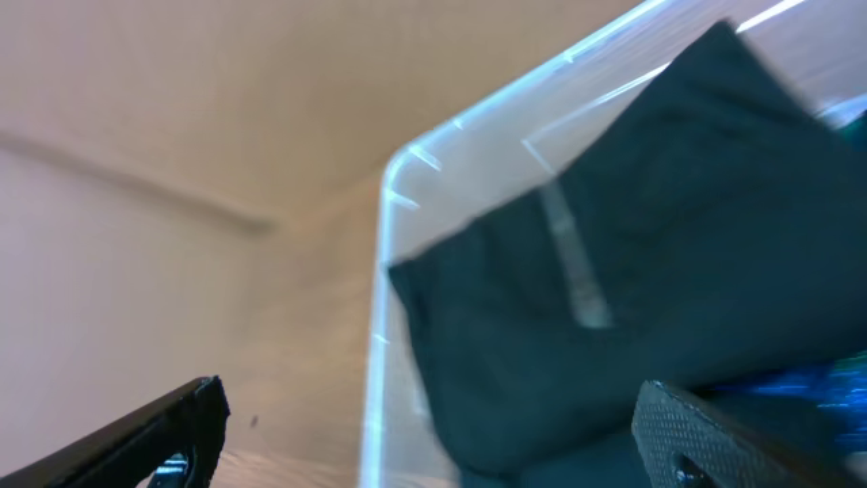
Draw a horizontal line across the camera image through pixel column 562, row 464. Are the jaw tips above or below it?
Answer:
above
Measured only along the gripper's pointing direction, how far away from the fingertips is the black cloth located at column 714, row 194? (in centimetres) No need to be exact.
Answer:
11
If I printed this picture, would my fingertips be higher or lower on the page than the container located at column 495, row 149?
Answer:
lower
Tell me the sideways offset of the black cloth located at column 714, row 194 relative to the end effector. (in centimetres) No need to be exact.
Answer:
right: 12
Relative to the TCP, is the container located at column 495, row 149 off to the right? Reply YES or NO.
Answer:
YES
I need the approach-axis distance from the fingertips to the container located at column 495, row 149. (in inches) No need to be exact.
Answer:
9
